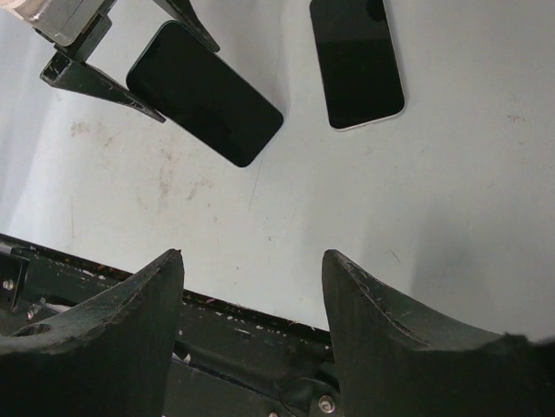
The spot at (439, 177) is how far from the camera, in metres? Approximately 0.344 m
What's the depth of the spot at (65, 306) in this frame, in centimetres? Approximately 47.1 cm
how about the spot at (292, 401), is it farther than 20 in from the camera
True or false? False
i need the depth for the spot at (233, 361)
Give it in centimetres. Approximately 38.3 cm
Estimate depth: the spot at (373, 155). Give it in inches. Approximately 14.4 in
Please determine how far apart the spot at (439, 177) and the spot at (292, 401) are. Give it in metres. Approximately 0.237 m
